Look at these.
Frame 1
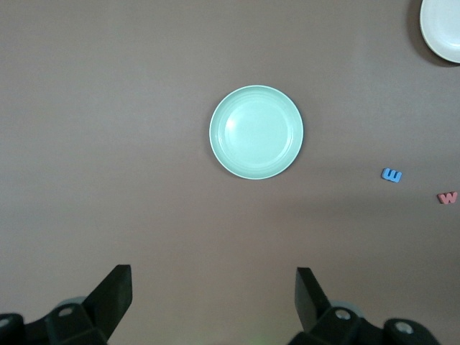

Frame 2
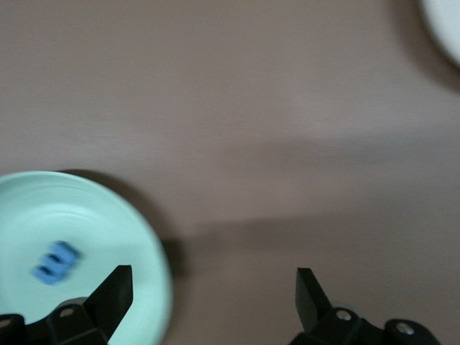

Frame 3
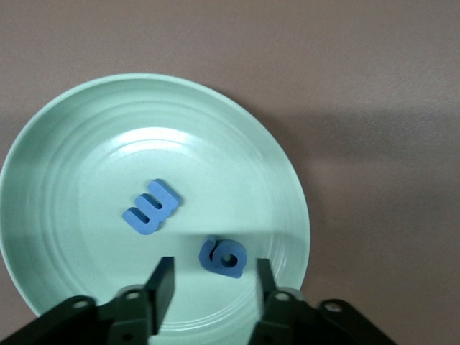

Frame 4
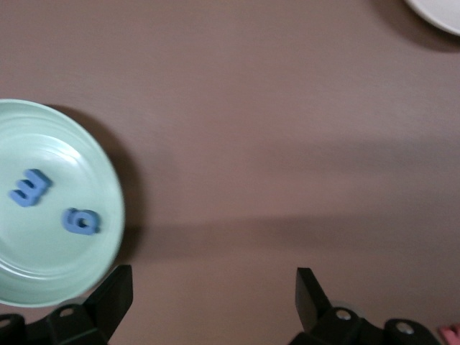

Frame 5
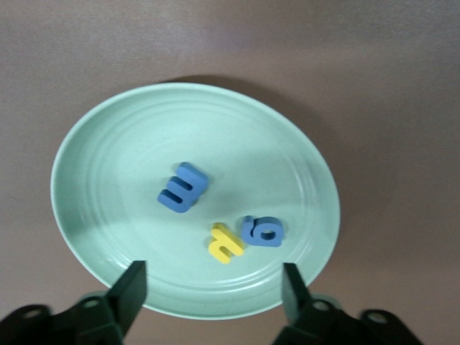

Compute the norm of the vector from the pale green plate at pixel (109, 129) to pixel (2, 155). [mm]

Straight line: 99 millimetres.

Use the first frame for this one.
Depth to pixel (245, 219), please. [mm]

Its depth is about 651 millimetres.

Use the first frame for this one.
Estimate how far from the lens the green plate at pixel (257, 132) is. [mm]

Close to 614 millimetres.

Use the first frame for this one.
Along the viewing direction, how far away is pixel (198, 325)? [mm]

About 698 millimetres from the camera.

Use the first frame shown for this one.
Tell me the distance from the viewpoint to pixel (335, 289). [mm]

667 millimetres, roughly.

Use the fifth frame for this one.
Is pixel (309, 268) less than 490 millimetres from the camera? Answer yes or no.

Yes

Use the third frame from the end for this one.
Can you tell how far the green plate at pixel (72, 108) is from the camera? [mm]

168 millimetres, roughly.

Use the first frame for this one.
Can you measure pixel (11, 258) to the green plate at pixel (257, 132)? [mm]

roughly 683 millimetres

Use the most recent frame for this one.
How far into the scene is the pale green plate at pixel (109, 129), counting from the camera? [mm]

About 179 millimetres.

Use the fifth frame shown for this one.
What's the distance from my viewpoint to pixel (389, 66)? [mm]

164 millimetres from the camera.

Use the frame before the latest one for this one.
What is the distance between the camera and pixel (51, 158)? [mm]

Estimated at 273 millimetres.

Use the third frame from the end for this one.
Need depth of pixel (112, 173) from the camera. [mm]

It's roughly 189 millimetres from the lens.

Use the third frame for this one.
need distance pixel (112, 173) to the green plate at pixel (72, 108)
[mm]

That's roughly 48 millimetres.

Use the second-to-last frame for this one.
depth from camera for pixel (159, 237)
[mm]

285 millimetres or so.

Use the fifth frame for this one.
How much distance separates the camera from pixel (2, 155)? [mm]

It's about 208 millimetres away.

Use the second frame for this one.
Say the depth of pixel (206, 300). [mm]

262 millimetres from the camera.

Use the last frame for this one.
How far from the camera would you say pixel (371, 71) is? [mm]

Around 165 millimetres.

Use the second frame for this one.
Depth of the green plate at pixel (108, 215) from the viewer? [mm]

244 millimetres, roughly.

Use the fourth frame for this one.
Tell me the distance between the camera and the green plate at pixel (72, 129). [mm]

256 millimetres.

